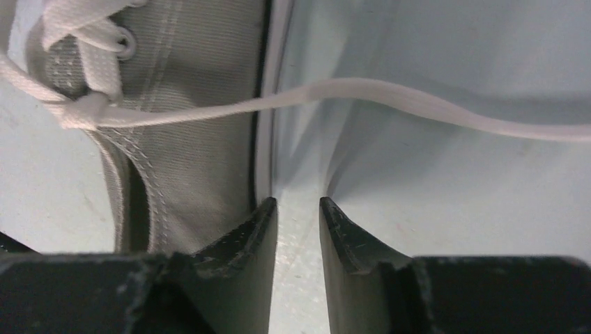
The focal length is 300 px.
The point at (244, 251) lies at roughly 8.2cm from the camera.
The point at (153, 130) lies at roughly 10.2cm from the camera.
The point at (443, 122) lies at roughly 12.5cm from the camera.
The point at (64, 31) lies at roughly 7.9cm from the camera.
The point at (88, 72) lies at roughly 8.6cm from the camera.
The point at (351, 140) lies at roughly 13.9cm from the camera.
